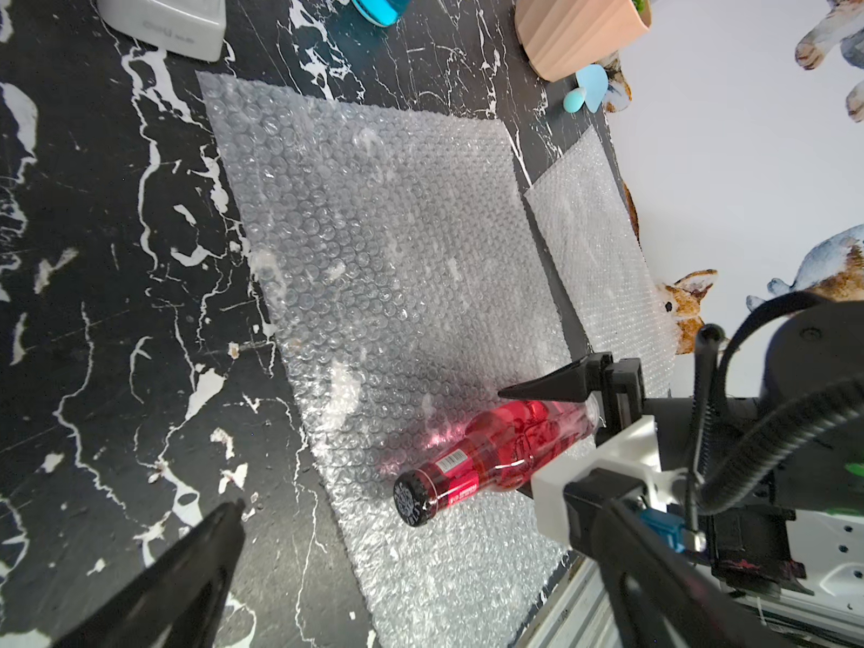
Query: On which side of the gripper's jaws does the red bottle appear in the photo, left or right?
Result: Right.
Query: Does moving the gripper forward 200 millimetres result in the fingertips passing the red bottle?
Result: Yes.
